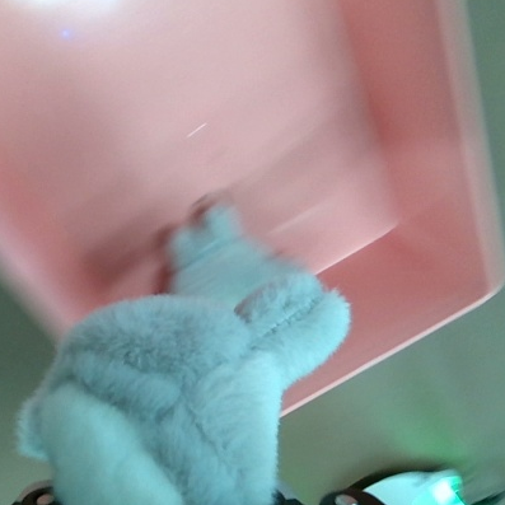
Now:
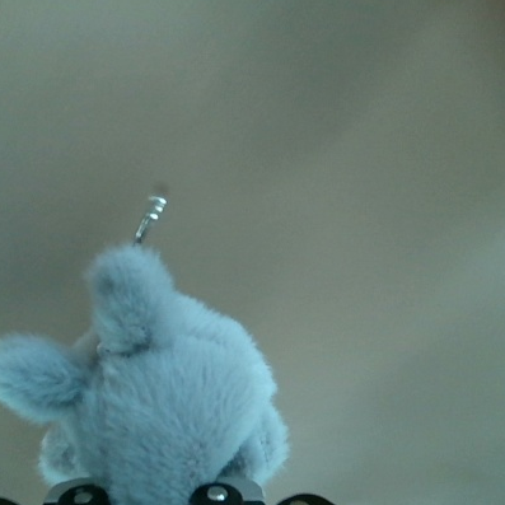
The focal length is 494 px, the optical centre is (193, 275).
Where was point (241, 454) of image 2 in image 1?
moved
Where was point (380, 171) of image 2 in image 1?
[5, 423]
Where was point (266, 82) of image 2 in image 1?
out of view
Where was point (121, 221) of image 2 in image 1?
out of view
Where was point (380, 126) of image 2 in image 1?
[1, 395]
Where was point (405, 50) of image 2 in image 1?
[17, 352]
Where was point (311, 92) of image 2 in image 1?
out of view
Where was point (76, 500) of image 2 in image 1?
on the gripper
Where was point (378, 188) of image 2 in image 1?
[4, 434]
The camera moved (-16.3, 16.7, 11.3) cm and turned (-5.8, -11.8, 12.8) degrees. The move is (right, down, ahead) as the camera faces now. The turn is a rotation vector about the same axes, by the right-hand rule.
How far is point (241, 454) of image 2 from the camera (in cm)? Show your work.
Match in image 1: it moved, so can't triangulate
Depth by eye: about 14.1 cm
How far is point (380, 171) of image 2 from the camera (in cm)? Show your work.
Match in image 1: (5, 423)
Lens distortion: small
Without the rotation = (5, 423) rotated by (5.8, 11.8, -12.8) degrees = (146, 389)
Disparity in x = 146 - 380 = -234 px
Pixels from centre = 146 - 193 = -47 px
Depth = (focal length * move right - pixels from centre * move ahead) / disparity = (494 * (-16.3) - (-47) * 11.3) / (-234) = (-8052.2 - (-531.1)) / (-234) = -7521.1 / (-234) = 32.1 cm
